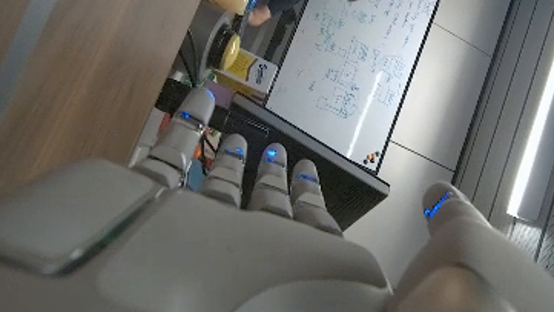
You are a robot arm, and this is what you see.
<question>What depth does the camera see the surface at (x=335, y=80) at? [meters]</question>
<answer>1.942 meters</answer>
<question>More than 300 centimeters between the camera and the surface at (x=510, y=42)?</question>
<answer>no</answer>
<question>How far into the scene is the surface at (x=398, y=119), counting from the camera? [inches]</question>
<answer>86.1 inches</answer>
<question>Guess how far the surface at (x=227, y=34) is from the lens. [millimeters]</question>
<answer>654 millimeters</answer>
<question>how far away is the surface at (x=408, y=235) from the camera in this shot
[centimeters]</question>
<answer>224.0 centimeters</answer>
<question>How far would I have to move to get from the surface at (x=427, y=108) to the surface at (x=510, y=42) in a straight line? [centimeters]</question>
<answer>70.8 centimeters</answer>
